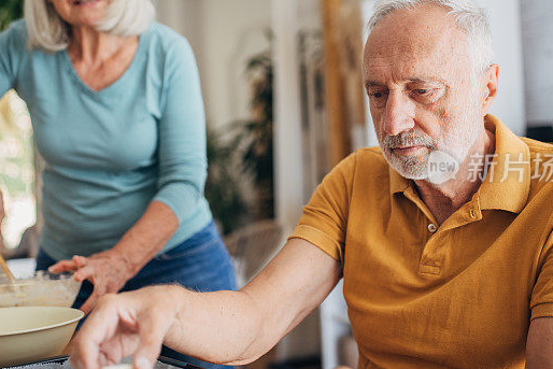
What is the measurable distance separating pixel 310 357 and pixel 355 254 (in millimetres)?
3421

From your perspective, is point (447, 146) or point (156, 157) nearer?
point (447, 146)

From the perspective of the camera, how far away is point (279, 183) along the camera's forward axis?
15.5 feet

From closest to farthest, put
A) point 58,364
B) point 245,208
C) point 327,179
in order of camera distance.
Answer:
1. point 58,364
2. point 327,179
3. point 245,208

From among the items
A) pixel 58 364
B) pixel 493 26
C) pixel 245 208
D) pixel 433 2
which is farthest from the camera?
pixel 245 208

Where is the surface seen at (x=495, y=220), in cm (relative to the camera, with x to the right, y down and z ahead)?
(34, 6, 117)

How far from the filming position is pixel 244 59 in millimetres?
6298

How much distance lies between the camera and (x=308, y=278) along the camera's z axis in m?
1.31

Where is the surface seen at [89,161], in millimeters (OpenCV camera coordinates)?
(-419, -51, 1613)

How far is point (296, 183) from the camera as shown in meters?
4.70

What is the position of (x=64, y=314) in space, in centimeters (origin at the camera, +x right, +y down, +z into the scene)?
(-32, 20, 110)

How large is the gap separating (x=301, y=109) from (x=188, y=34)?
2503 mm

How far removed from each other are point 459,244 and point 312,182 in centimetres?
359

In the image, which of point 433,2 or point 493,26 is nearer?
point 433,2

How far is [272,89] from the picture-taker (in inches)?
210

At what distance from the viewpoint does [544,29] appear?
3412 millimetres

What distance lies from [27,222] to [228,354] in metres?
6.89

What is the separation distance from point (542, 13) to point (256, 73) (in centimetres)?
311

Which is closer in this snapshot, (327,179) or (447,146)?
(447,146)

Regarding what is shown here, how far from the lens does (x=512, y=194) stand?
1140 mm

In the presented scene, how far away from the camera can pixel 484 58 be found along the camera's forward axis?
47.2 inches

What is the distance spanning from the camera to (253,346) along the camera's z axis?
3.94 ft

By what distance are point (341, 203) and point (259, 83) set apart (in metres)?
4.12
